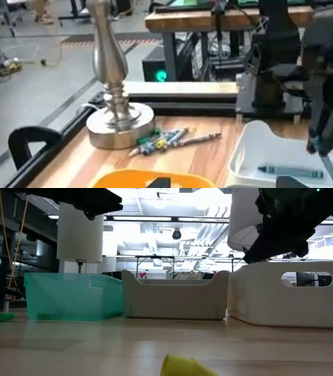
Please tell me the depth of the lamp near column 116, row 121 as seen from the camera.
Answer: around 0.65m
Please tell me the depth of the surface at column 214, row 76 as seen from the camera.
Answer: around 2.71m
Please tell me the depth of the surface at column 150, row 24 as seen from the camera.
Answer: around 1.76m
